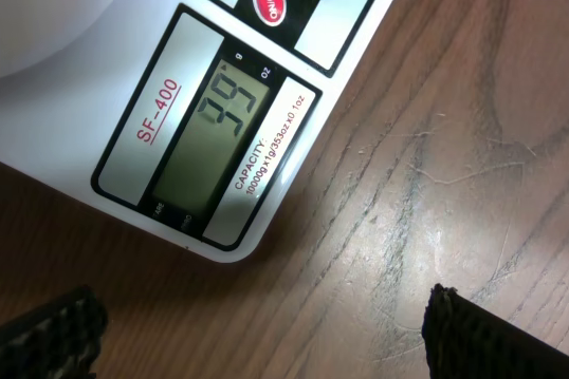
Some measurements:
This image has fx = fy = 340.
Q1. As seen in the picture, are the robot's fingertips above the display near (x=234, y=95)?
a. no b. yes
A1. a. no

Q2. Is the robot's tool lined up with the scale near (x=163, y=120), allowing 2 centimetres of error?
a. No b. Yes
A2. a. No

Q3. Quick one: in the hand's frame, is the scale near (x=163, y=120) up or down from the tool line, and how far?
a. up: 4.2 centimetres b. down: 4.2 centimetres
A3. a. up: 4.2 centimetres

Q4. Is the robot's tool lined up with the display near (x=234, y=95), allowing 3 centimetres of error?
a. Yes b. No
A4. b. No

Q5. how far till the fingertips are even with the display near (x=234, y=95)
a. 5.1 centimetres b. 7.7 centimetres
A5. a. 5.1 centimetres

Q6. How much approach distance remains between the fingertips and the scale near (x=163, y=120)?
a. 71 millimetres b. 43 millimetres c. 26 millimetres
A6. b. 43 millimetres

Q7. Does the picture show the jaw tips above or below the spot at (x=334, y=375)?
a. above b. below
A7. a. above

